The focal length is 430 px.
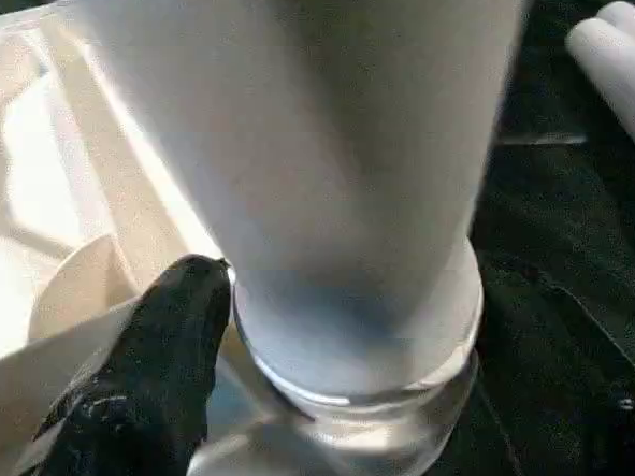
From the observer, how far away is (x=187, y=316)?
0.232 ft

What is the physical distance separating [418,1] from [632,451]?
0.203 feet

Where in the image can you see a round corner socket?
(347, 434)

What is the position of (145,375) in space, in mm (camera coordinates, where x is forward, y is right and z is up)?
(59, -24, -19)

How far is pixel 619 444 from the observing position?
5.7 cm

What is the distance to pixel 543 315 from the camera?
0.233 feet

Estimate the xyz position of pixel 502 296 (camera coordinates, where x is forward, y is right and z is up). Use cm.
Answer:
(7.7, 3.3, -1.1)

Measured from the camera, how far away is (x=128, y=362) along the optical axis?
0.06 metres

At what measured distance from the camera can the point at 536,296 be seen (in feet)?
0.25

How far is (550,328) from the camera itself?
2.71 inches

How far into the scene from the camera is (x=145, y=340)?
64 mm

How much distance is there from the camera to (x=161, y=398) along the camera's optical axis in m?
0.06
